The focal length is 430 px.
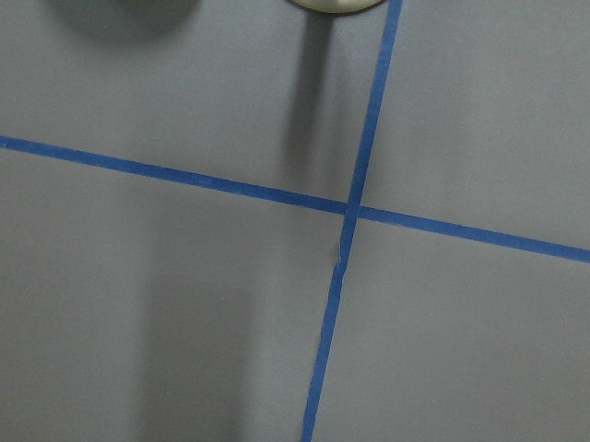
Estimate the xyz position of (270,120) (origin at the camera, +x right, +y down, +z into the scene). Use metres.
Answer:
(-0.020, -0.079, 0.337)

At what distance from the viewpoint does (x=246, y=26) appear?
1.099ft

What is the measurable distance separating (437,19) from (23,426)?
0.469 m

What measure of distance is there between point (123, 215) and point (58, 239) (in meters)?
0.057

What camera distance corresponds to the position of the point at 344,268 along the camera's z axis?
34.0 centimetres

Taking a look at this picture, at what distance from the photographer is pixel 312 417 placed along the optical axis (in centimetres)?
34.5

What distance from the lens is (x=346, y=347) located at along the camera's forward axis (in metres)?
0.343

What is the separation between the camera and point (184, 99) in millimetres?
338

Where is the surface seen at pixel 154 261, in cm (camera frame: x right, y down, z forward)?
(-11.4, 3.3, 34.4)

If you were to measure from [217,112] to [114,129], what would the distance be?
0.083 m

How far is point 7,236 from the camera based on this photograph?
0.345m

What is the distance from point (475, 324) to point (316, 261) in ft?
0.446

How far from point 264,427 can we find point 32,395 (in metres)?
0.193

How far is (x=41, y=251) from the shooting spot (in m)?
0.345

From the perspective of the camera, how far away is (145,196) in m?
0.342

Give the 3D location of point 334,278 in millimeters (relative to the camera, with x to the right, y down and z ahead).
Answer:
(30, 47, 341)

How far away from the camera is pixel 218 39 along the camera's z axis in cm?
33.6

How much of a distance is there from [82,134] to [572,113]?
1.268 feet
